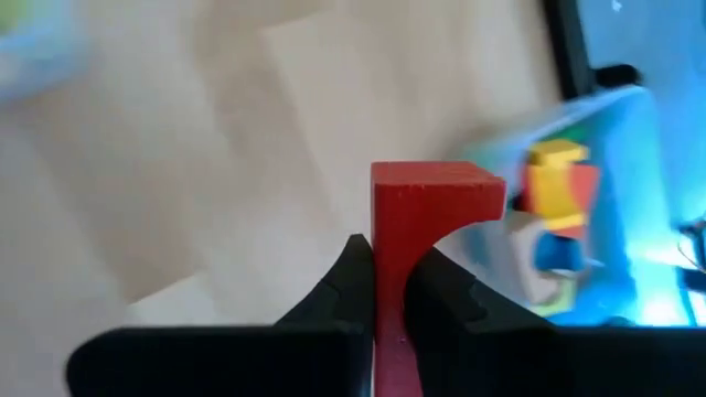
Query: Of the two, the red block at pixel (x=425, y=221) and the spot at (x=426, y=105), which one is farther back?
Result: The spot at (x=426, y=105)
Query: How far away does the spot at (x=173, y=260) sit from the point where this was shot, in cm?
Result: Approx. 21.9 centimetres
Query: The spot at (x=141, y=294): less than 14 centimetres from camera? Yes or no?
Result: No
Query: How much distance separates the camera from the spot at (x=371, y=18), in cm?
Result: Approx. 25.2 centimetres
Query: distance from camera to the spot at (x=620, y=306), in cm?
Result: Approx. 35.6 centimetres
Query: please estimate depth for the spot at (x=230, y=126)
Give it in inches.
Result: Approx. 8.8 inches
